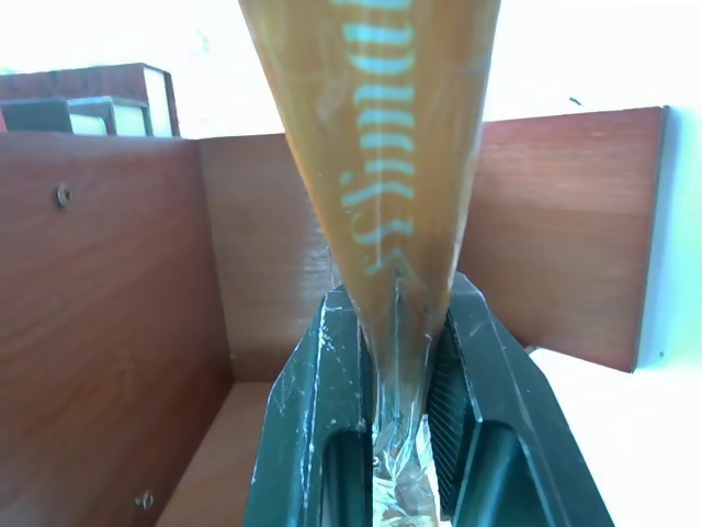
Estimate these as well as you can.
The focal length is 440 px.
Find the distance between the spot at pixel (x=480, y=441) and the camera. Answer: 2.4 in
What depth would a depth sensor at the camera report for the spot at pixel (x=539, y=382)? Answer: 2.5 in
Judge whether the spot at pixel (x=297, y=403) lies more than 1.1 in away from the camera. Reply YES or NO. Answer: YES
